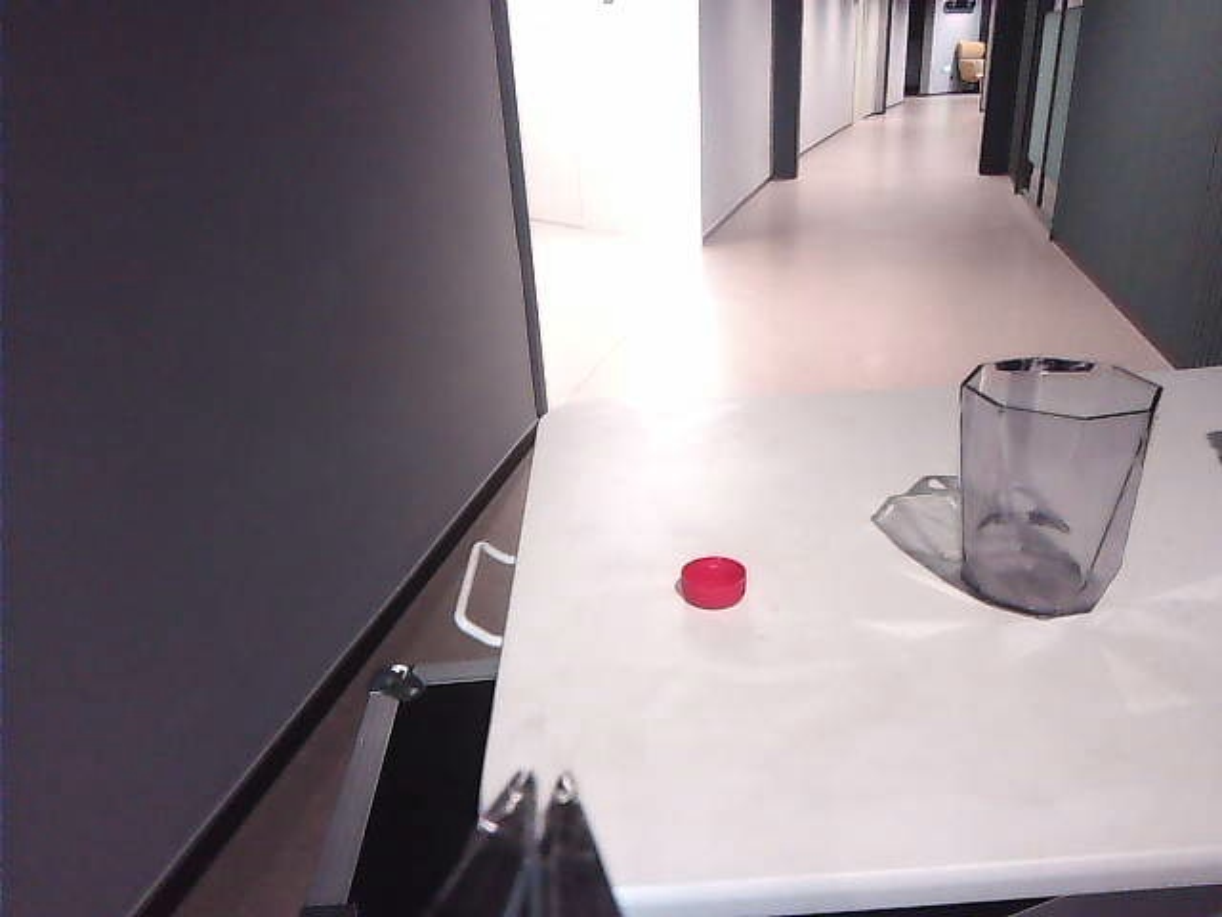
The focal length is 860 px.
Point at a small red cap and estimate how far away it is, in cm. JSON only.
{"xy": [715, 581], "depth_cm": 43.5}
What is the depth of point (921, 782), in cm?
32.1
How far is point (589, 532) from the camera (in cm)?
51.5
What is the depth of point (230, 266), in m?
1.32
